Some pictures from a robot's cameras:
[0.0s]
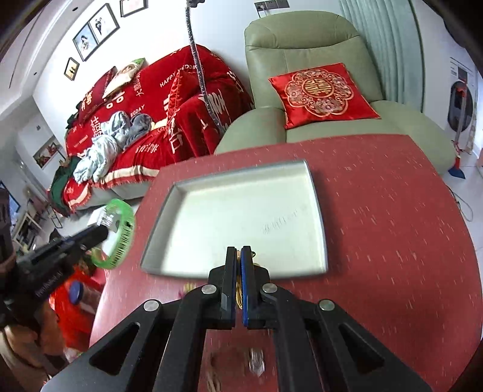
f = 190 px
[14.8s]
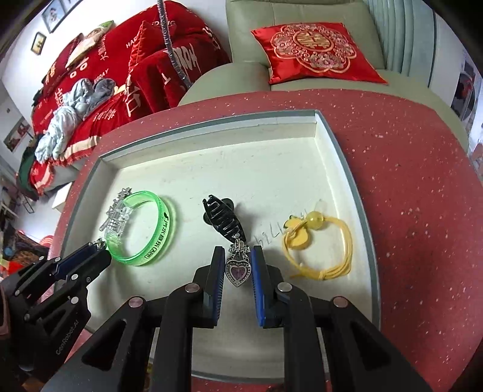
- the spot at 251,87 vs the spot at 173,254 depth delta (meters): 0.291
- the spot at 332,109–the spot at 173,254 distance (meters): 0.261
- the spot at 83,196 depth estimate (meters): 0.182
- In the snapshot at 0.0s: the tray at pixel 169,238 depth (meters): 0.346
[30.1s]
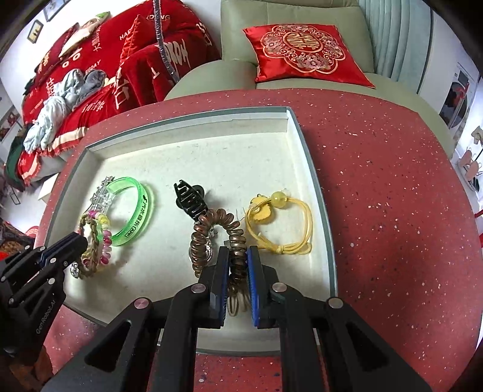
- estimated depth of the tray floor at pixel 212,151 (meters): 0.195
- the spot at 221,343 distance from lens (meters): 0.105
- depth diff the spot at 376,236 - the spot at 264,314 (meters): 0.063
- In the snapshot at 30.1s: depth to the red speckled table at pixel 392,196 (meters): 0.144
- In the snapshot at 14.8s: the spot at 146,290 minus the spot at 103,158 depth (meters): -0.077
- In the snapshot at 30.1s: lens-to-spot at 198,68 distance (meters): 0.497
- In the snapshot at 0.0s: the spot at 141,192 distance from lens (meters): 1.209
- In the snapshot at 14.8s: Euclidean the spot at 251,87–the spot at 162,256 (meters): 0.481
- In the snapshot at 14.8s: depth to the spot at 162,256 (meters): 0.146
